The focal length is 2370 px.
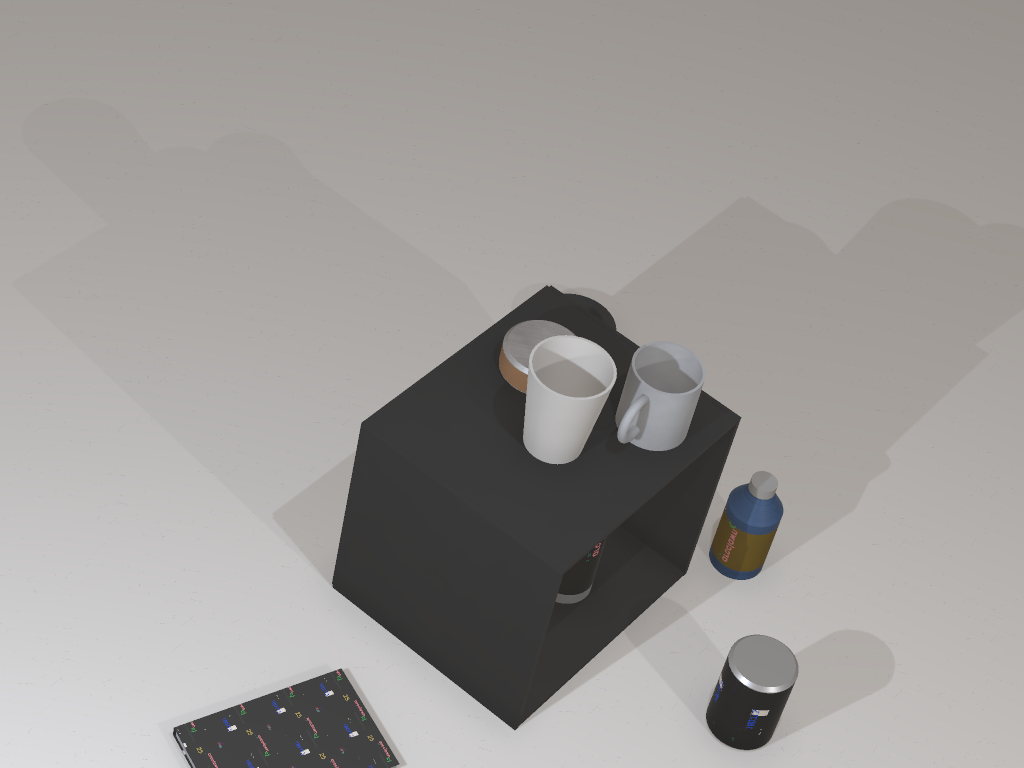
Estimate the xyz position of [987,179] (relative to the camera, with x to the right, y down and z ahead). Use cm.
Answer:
(64.6, -27.8, 321.8)

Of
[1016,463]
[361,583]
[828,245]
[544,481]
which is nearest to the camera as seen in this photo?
[544,481]

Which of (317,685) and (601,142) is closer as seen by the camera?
(317,685)

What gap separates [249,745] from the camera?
236.8 cm

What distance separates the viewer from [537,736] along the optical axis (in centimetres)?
245.2

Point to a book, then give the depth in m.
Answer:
(290, 731), 2.388 m

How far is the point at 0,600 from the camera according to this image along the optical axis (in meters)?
2.46

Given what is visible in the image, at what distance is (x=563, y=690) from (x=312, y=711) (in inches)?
10.73

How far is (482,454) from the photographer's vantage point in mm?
2359

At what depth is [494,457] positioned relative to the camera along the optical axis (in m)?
2.36

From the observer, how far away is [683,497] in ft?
8.43

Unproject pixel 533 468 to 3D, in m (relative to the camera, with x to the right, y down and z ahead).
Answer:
(0.021, 0.084, 2.358)

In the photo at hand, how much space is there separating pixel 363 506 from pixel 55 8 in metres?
1.04

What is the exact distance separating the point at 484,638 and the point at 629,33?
118.8 cm

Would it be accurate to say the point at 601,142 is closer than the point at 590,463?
No

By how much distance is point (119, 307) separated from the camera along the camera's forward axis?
2.77 m

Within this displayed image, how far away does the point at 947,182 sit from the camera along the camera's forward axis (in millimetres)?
3199

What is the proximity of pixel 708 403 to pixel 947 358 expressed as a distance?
0.60 meters

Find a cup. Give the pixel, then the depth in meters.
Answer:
[565,396], 2.281 meters
